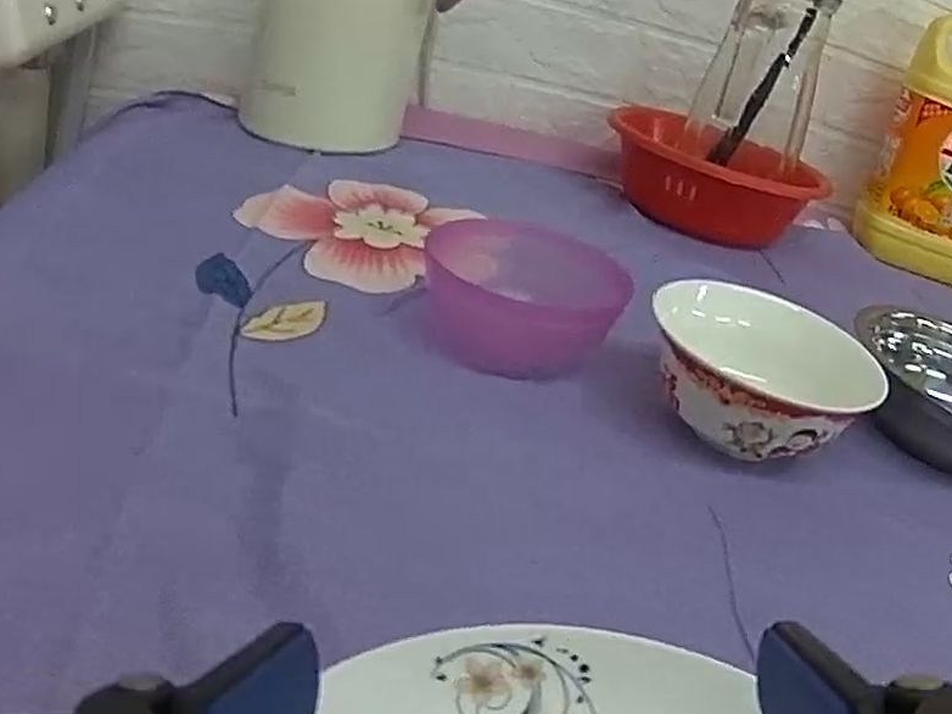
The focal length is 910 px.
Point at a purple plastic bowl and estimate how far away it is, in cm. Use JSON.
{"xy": [490, 319], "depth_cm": 38.4}
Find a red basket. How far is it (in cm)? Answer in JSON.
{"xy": [746, 199], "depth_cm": 63.3}
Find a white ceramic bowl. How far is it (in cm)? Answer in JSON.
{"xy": [761, 402], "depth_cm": 35.7}
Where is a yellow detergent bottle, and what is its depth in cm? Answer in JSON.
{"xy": [944, 199], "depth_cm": 73.4}
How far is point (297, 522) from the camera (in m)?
0.290
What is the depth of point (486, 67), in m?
0.739
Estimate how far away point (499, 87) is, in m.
0.750
